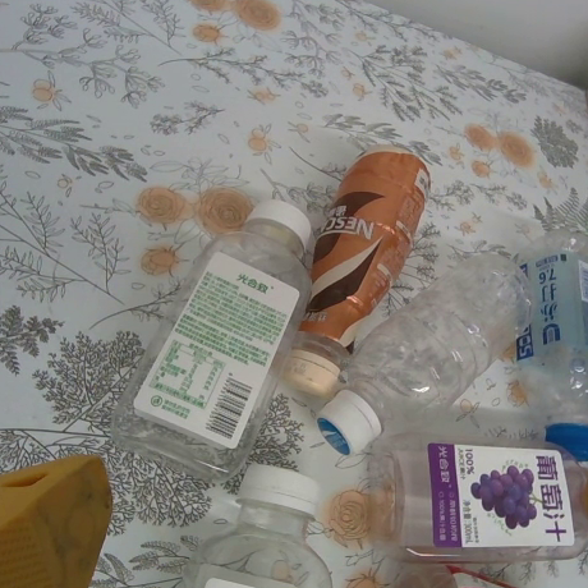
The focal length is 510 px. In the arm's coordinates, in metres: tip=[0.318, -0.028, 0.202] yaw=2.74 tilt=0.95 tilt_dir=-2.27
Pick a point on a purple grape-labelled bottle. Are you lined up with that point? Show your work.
Purple grape-labelled bottle: pixel (497, 495)
Spot straight below the gripper: (208, 515)
Gap right in the image ≈ 0.154 m
Gap up in the image ≈ 0.009 m
Image right, in the arm's axes = (cos(yaw), sin(yaw)) = (cos(2.74), sin(2.74)) = (-0.920, 0.391)
Image up, in the arm's axes = (-sin(yaw), cos(yaw)) = (-0.391, -0.920)
Move = gap right · image right + gap up · image up = 0.154 · (-0.920, 0.391) + 0.009 · (-0.391, -0.920) = (-0.145, 0.052) m
New position = tip + move = (0.318, -0.028) + (-0.145, 0.052) = (0.173, 0.024) m
Length of the move = √((-0.145)² + 0.052²) = 0.154 m
Lined up (within 0.02 m)? 0.154 ≥ 0.02, so no
